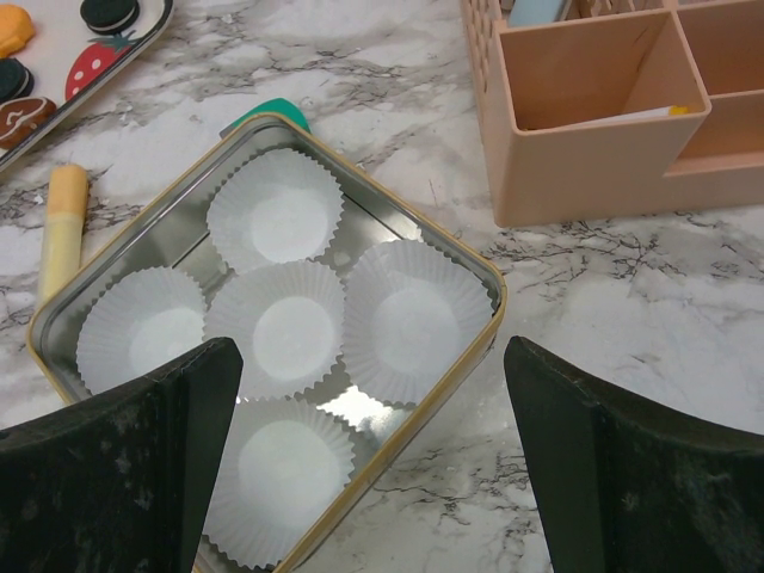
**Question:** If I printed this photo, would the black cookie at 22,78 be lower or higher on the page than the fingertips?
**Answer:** higher

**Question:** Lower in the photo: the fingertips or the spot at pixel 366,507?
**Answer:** the spot at pixel 366,507

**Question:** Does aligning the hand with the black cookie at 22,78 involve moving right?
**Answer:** nope

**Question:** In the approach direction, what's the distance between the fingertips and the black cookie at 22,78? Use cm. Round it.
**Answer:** 29

